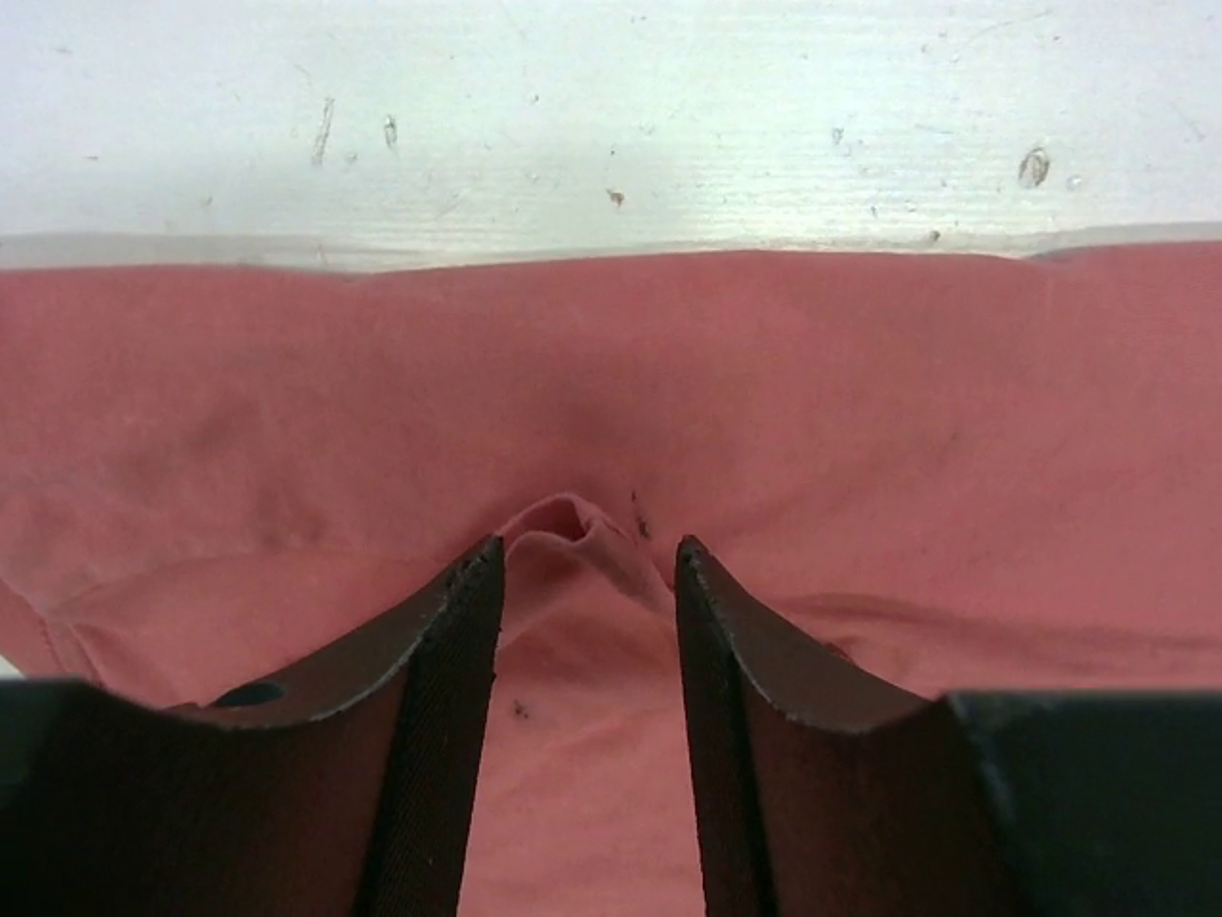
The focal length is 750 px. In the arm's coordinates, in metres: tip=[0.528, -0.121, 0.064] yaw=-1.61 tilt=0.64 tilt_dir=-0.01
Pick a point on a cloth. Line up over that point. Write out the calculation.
Cloth: at (951, 459)
Going straight down, the gripper lands at: (588, 552)
Gap right in the image: about 0.089 m
Gap up in the image: about 0.019 m
Image right, in the arm's axes = (cos(yaw), sin(yaw)) = (cos(-1.61), sin(-1.61)) = (-0.039, -0.999)
Image up, in the arm's axes = (-sin(yaw), cos(yaw)) = (0.999, -0.039)
Move = gap right * image right + gap up * image up = 0.089 * (-0.039, -0.999) + 0.019 * (0.999, -0.039) = (0.016, -0.090) m
New position = tip + move = (0.528, -0.121) + (0.016, -0.090) = (0.544, -0.211) m
Length of the move = sqrt(0.016^2 + (-0.090)^2) = 0.091 m
Lined up to begin with (within 0.02 m)? 0.091 >= 0.02, so no
